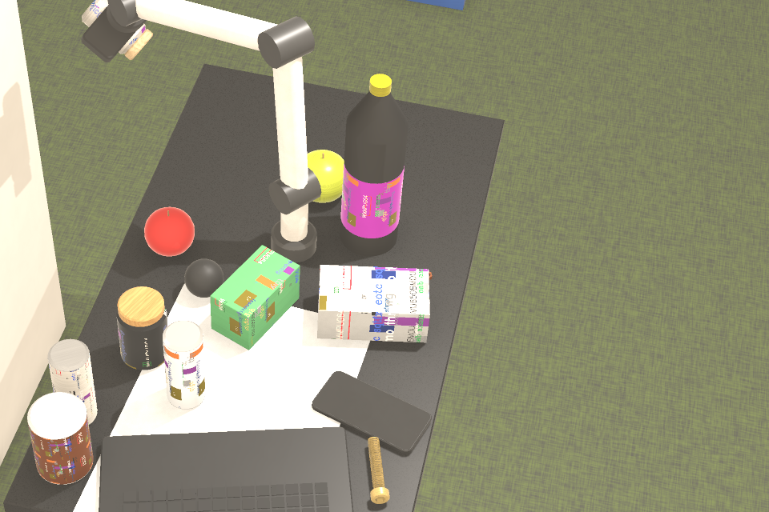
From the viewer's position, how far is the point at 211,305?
208.7cm

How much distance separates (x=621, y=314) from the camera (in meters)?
3.28

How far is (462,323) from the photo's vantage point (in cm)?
323.1

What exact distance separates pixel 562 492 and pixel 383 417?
1.02m

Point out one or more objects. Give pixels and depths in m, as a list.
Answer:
- can [184, 364]: 1.953 m

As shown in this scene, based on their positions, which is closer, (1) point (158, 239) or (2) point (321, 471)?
(2) point (321, 471)

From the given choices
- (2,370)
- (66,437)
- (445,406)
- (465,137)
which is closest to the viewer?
(66,437)

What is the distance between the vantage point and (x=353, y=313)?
2086mm

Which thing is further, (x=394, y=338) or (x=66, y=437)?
(x=394, y=338)

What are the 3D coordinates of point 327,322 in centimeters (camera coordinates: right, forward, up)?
(-8.1, 210.0, -9.3)

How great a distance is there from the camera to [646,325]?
10.697ft

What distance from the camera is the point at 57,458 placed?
1.89 m

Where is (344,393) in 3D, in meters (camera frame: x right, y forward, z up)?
(-0.055, 2.056, -0.190)

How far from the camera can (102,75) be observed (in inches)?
145.71

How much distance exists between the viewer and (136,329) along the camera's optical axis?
2002 millimetres

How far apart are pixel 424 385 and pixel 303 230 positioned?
30.2cm

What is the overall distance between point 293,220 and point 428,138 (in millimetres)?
355

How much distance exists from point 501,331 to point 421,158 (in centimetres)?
90.8
